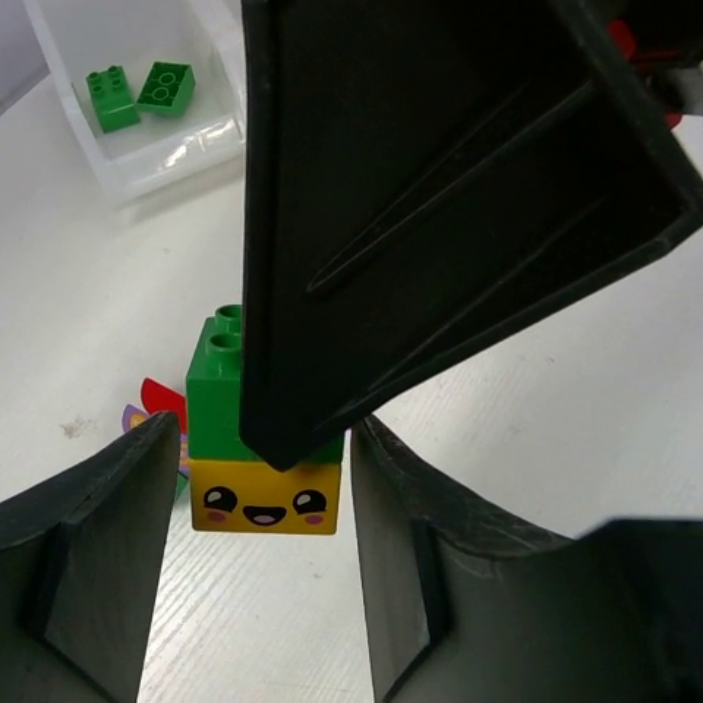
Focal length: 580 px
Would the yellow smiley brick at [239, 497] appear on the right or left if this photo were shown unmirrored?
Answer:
Left.
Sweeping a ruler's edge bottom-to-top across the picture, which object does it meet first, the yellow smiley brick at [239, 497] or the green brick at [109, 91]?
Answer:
The yellow smiley brick.
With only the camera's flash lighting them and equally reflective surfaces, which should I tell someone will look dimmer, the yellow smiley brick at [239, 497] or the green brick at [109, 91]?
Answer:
The green brick.
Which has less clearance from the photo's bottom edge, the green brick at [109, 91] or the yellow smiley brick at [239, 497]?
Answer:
The yellow smiley brick.
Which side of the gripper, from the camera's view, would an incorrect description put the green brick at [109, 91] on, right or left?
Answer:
Right.
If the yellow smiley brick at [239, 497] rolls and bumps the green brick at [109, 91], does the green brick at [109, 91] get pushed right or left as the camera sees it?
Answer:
Left.
